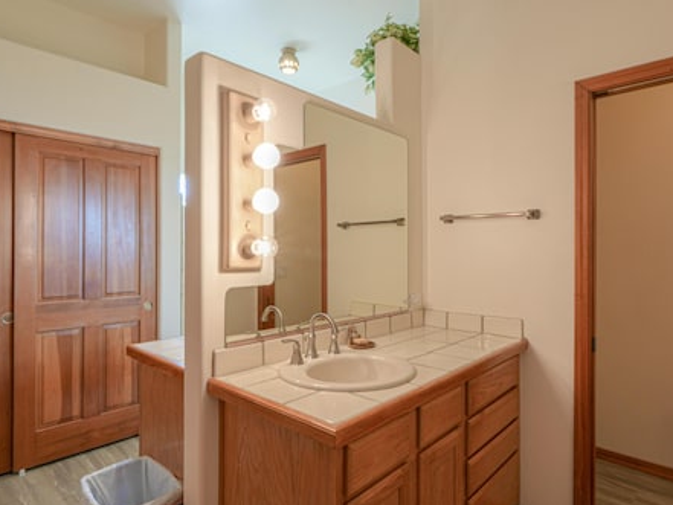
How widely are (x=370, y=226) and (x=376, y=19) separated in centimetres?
173

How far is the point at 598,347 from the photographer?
2675mm

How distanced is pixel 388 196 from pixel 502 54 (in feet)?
2.96

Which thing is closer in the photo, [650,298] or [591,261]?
[591,261]

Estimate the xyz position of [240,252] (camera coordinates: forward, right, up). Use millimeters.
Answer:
(1537, -343, 0)

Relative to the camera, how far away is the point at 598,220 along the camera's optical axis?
2.68 meters

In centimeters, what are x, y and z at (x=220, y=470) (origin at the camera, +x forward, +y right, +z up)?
(149, -40, -76)

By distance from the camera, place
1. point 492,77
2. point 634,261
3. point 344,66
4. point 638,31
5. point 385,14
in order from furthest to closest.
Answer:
point 344,66, point 385,14, point 634,261, point 492,77, point 638,31

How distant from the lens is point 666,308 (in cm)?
244

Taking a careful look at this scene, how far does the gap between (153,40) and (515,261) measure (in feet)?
10.4

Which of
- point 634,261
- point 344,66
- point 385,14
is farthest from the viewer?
point 344,66

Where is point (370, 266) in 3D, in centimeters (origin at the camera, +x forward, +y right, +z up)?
(222, 18, -7)

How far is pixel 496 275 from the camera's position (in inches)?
83.8

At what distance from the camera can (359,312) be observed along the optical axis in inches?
83.9

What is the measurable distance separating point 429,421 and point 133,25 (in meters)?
3.54

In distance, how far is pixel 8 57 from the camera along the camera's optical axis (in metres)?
2.55

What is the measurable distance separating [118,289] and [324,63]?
247cm

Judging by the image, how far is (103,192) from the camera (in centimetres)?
296

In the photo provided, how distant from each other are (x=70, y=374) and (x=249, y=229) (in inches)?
81.9

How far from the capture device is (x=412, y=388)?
4.54ft

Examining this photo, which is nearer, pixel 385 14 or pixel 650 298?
pixel 650 298

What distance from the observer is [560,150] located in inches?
75.7

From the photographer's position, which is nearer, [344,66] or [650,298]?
[650,298]
